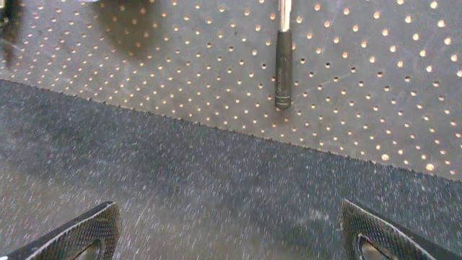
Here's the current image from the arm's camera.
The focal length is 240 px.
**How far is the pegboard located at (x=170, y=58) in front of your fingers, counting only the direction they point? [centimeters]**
I'd say 22.8 centimetres.

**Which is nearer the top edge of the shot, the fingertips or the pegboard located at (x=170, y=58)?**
The pegboard located at (x=170, y=58) is nearer the top of the shot than the fingertips.

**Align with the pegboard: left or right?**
Easy: left.

